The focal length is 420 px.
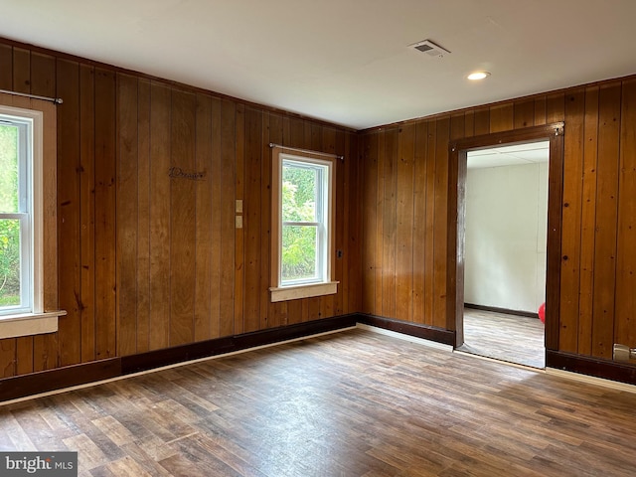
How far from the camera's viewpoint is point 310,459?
2.38 meters

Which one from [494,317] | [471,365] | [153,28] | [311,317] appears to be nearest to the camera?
[153,28]

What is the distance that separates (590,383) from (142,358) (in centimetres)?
386

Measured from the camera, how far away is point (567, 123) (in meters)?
3.80

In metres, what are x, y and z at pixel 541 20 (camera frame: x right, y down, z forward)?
(1.34, -1.31, 2.54)

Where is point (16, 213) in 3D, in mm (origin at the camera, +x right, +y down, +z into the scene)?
(-2208, -186, 3109)

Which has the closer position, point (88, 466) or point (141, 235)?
point (88, 466)

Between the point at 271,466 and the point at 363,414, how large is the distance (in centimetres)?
87

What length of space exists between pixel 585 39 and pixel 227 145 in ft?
10.0

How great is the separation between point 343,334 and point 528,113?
3.16 metres

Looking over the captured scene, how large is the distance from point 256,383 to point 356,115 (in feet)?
10.1

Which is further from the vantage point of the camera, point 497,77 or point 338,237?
point 338,237

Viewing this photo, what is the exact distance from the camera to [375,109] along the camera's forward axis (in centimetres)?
458

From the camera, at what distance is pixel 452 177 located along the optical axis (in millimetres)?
4617

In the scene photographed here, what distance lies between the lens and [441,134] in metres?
4.72

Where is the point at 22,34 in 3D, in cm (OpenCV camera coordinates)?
(-198, -137, 285)

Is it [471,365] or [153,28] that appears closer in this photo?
[153,28]

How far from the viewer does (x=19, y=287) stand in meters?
3.16

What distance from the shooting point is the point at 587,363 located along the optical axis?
3.68 meters

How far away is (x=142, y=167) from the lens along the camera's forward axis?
3664 millimetres

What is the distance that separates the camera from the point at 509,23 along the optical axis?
2.59m

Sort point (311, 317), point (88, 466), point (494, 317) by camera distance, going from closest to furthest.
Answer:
point (88, 466) < point (311, 317) < point (494, 317)

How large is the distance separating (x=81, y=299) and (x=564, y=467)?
346 centimetres
